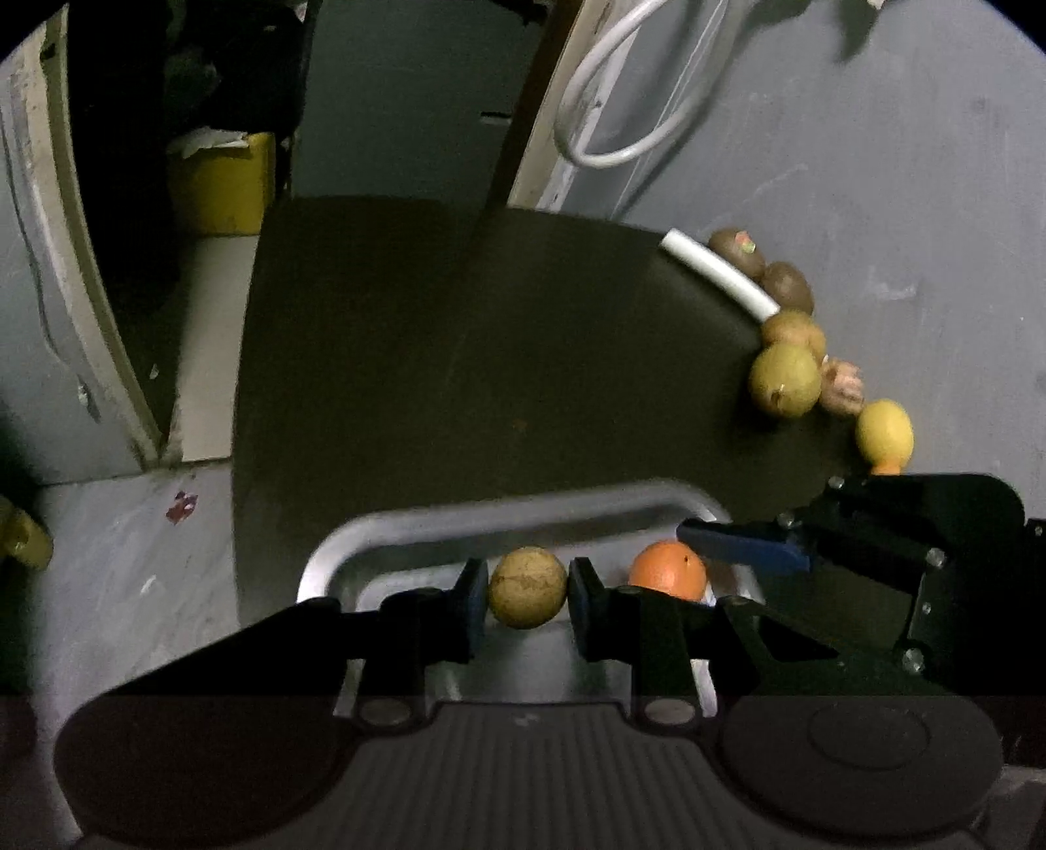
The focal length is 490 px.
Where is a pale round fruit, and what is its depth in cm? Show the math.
Position in the image: (528, 582)
Edges: (527, 546), (527, 628)
Size in pixels = 628 − 546 = 82 px
Actual size ≈ 2.5 cm
Distance = focal length × actual size ÷ size in pixels = 490 × 2.5 ÷ 82 = 14.9 cm
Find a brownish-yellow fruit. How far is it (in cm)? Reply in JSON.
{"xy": [786, 376], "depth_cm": 29.3}
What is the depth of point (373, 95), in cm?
72.4
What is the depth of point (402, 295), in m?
0.278
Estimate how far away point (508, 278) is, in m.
0.317
